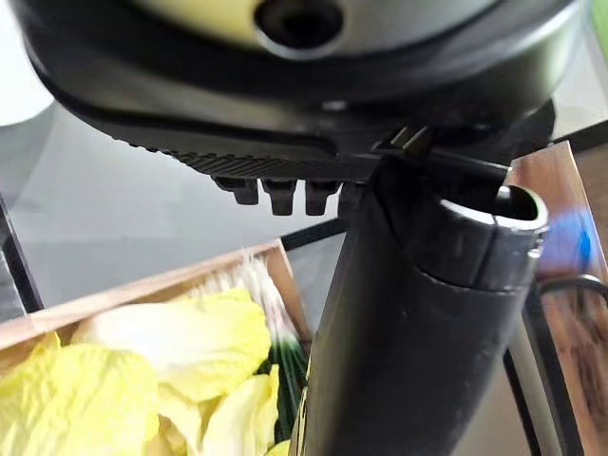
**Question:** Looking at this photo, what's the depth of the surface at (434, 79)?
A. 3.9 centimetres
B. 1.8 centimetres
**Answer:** A

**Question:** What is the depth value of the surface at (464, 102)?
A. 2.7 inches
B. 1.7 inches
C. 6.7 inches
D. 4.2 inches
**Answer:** B

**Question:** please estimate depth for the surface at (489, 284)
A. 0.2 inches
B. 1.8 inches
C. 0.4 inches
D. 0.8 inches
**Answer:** B

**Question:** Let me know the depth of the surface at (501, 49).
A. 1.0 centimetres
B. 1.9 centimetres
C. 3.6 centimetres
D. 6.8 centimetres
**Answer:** C

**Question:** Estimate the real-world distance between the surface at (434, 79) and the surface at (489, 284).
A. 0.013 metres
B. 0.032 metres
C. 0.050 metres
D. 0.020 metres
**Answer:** B

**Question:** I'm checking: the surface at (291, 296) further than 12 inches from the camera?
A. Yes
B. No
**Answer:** A

